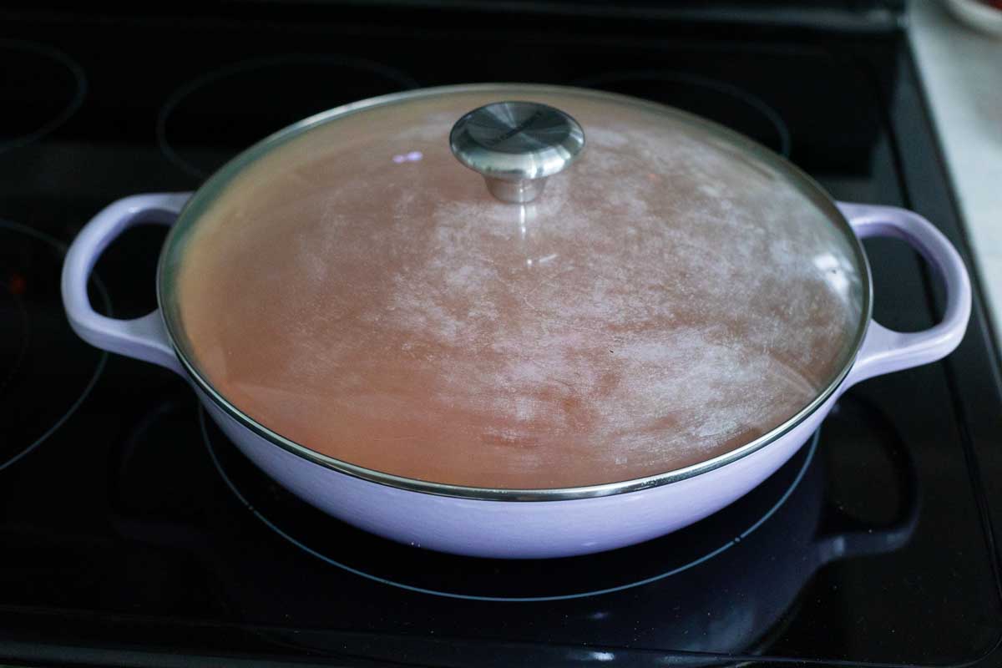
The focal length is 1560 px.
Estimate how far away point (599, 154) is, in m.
0.742
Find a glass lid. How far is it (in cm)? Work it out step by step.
Position in the image: (515, 290)
Edge pixels: (159, 285), (866, 300)
Size in the image = √((866 − 159)² + (300 − 285)²) = 707 px
Actual size ≈ 30.4 cm
Depth = focal length × actual size ÷ size in the image = 1560 × 30.4 ÷ 707 = 67.1 cm
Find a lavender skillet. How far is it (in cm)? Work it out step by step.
Position in the image: (518, 516)
Edge pixels: (69, 320), (953, 347)
Size in the image = √((953 − 69)² + (347 − 320)²) = 884 px
Actual size ≈ 36.9 cm
Depth = focal length × actual size ÷ size in the image = 1560 × 36.9 ÷ 884 = 65.1 cm
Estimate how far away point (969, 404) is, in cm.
76.8
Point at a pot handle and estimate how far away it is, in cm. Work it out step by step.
Position in the image: (948, 270)
Edge pixels: (907, 210), (913, 365)
Size in the image = √((913 − 907)² + (365 − 210)²) = 155 px
Actual size ≈ 6.9 cm
Depth = focal length × actual size ÷ size in the image = 1560 × 6.9 ÷ 155 = 69.4 cm
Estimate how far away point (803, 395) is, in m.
0.649
